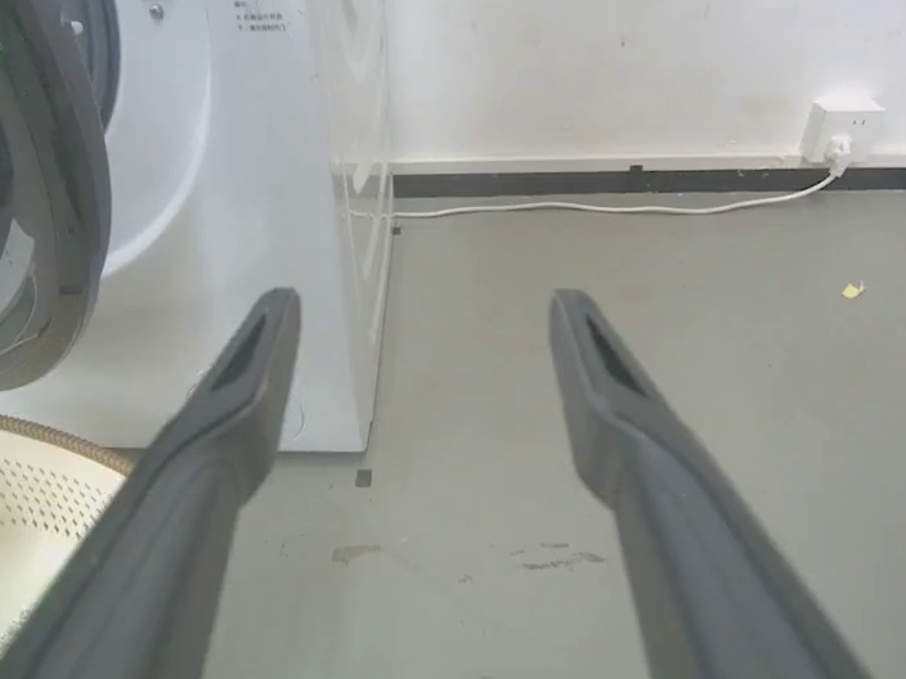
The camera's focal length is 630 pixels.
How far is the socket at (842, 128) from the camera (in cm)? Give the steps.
Real size ≈ 11.3 cm
Edge pixels: (805, 127), (882, 130)
Apparent size = √((882 − 805)² + (130 − 127)²) = 77 px
Depth = focal length × real size ÷ apparent size = 630 × 11.3 ÷ 77 = 92.5 cm
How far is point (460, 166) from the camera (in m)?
1.049
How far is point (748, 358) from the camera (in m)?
0.766
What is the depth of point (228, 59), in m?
0.397
